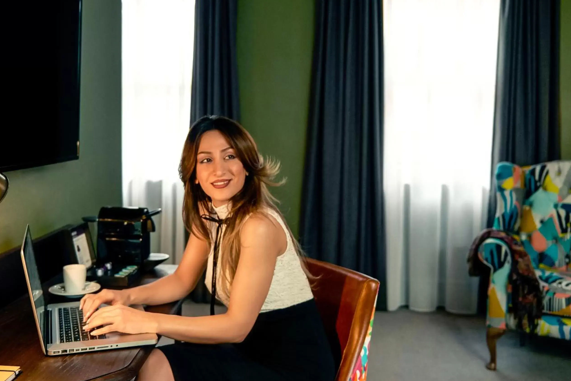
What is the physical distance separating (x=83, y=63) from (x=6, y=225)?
0.92 m

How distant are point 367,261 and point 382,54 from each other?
1348mm

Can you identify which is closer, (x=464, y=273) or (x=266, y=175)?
(x=266, y=175)

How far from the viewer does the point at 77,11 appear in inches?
87.2

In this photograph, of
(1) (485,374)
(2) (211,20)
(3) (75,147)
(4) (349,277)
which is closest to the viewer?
(4) (349,277)

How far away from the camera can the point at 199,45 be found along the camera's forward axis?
3740 mm

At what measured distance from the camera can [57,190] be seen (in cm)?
223

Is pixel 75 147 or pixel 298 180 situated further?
pixel 298 180

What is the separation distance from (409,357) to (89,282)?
6.19 ft

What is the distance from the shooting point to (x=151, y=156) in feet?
12.7

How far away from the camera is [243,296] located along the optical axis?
147 cm

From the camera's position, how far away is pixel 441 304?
157 inches

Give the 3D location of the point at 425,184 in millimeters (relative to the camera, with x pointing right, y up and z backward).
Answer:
(923, 38, -3868)

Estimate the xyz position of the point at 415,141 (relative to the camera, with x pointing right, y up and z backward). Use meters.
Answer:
(0.85, 0.32, -3.85)

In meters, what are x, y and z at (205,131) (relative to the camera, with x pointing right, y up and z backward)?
(-0.23, 0.17, -1.68)

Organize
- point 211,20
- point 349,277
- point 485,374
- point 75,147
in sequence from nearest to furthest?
point 349,277, point 75,147, point 485,374, point 211,20

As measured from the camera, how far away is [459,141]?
3835 millimetres

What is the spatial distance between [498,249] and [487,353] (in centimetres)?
63

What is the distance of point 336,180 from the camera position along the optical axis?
12.5ft

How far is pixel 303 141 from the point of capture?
13.0ft

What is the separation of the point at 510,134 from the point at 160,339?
97.7 inches

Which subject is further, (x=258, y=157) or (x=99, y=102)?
(x=99, y=102)

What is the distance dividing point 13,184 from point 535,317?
2.40 metres
